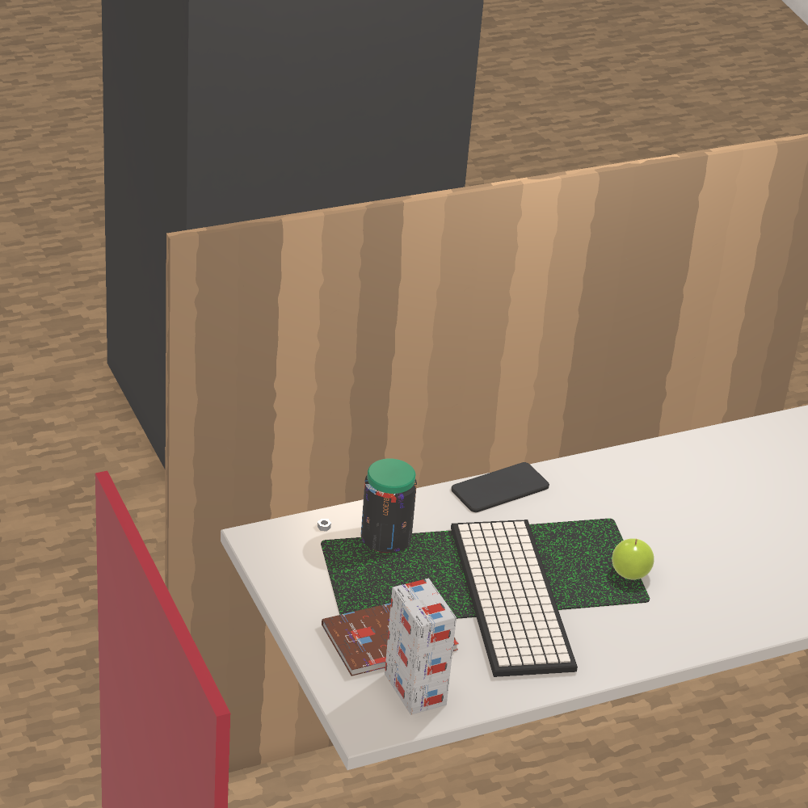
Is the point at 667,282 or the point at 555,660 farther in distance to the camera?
the point at 667,282

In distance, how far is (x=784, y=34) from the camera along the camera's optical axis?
7058 millimetres

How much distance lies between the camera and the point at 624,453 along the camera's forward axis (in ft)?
11.757

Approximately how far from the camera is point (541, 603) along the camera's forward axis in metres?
3.215

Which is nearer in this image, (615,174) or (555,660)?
(555,660)

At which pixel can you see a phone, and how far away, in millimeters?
(499, 486), 3467 millimeters

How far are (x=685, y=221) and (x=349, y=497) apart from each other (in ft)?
2.594

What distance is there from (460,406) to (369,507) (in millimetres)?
513

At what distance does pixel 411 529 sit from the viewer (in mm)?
3312

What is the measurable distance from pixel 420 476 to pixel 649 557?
2.103 feet

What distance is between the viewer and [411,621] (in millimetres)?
2937

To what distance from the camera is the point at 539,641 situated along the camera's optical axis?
3.142 meters

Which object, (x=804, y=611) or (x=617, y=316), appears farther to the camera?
(x=617, y=316)

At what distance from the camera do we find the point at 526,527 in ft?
11.066

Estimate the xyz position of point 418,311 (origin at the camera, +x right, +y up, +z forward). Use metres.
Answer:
(0.026, 0.161, 3.560)

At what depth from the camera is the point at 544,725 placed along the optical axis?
4.203 meters

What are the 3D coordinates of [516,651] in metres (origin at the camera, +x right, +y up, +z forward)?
(0.172, -0.378, 3.118)

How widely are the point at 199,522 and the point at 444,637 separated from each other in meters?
0.811

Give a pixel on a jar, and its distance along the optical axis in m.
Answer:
(389, 505), 3.247 m
